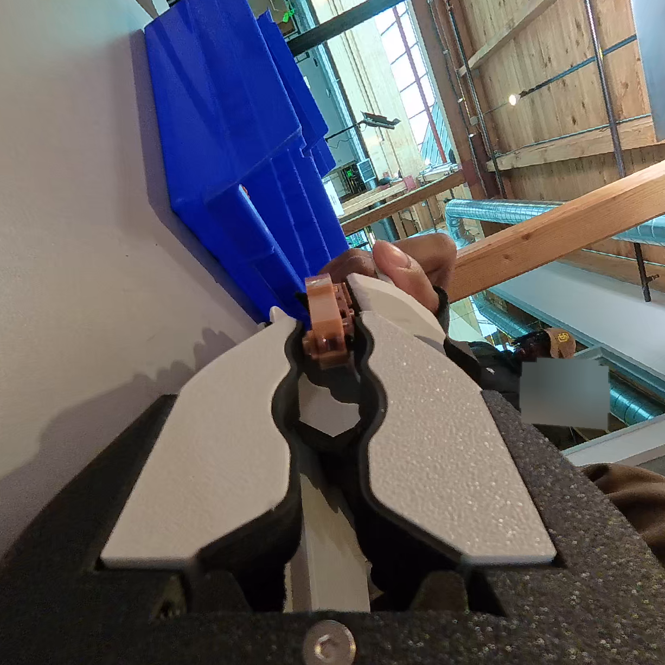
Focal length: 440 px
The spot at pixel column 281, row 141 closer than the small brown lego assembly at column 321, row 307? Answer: No
